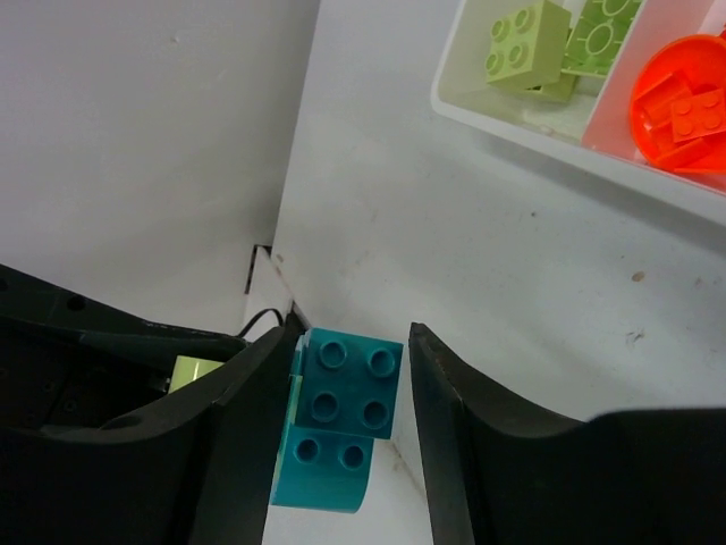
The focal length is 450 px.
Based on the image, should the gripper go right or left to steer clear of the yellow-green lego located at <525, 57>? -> left
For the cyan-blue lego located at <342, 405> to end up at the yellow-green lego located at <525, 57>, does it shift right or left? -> right
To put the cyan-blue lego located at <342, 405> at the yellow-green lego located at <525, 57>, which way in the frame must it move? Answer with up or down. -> up
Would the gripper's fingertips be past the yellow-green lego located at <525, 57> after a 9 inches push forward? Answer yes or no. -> yes
